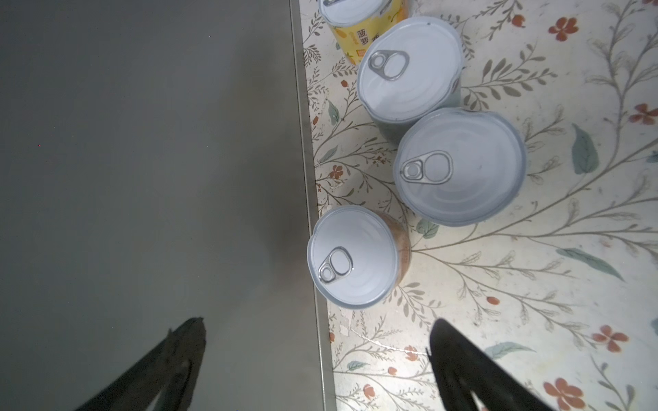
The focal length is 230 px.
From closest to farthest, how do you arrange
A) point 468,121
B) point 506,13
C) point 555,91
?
point 468,121 → point 555,91 → point 506,13

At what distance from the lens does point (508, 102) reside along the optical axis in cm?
18.9

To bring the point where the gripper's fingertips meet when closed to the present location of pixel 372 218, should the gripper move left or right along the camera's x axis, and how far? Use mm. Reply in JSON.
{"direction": "right", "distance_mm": 43}

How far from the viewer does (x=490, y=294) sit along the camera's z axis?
0.603ft

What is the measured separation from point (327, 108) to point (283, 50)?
79mm

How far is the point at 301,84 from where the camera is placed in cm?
28.4

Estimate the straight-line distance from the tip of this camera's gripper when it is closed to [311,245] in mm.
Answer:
106

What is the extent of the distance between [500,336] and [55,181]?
280 mm

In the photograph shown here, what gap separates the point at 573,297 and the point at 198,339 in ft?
0.78

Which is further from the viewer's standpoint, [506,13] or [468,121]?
[506,13]

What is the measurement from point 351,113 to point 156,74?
0.604ft

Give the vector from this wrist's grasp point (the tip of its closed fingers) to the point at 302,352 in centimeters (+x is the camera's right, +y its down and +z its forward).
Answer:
(-1.3, 8.4, 12.2)

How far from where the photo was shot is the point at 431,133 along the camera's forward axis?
160mm

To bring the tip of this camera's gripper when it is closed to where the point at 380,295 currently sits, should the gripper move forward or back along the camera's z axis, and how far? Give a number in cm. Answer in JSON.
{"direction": "forward", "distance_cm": 7.2}

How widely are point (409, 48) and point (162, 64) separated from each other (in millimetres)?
167

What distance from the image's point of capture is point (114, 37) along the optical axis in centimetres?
11.4

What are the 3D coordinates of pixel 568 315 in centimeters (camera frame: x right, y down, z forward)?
(17.7, 7.6, 16.2)

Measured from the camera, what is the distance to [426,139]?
16.1cm

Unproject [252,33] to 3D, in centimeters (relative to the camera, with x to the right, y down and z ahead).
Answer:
(-6.1, -14.8, 21.8)

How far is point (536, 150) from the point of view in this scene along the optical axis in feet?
0.58

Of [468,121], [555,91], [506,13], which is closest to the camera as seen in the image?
[468,121]

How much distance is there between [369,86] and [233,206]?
5.43 inches

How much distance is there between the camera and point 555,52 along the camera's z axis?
0.584 feet

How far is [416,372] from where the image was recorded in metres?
0.20

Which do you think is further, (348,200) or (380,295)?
(348,200)

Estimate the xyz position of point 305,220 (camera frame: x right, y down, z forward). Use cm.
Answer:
(-1.3, 2.0, 25.5)

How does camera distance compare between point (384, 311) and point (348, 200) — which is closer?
point (384, 311)
